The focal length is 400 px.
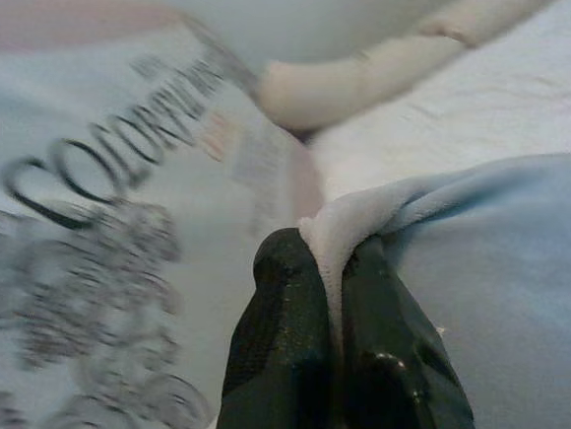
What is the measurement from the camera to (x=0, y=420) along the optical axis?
6.35 inches

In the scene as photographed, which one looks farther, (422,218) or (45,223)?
(45,223)

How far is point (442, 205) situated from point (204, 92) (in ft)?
1.89

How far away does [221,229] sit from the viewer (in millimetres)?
383

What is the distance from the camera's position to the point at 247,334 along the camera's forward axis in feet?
0.21

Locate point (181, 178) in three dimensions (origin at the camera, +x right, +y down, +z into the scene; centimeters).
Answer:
(-9.9, -3.3, 38.7)

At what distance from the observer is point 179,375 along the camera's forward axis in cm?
24.1

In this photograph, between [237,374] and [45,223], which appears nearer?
[237,374]

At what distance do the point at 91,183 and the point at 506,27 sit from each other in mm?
988

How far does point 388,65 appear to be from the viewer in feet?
3.02

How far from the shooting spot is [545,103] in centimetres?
59.9

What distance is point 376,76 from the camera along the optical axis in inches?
36.18

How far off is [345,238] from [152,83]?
476mm

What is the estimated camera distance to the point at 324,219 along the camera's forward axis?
0.273ft

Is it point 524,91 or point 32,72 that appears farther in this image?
point 524,91

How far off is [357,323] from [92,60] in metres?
0.44

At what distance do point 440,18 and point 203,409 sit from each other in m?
1.02

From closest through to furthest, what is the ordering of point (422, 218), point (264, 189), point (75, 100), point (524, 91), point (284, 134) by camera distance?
point (422, 218) → point (75, 100) → point (264, 189) → point (524, 91) → point (284, 134)

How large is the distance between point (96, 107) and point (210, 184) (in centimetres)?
12.8

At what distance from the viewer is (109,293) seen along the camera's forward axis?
23.8 cm

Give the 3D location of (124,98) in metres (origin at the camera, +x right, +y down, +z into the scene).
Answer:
(-0.163, -0.117, 0.411)

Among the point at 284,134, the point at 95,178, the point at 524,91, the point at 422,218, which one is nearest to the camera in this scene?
the point at 422,218

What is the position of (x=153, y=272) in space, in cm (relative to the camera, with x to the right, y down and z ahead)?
(-9.1, 4.0, 27.6)
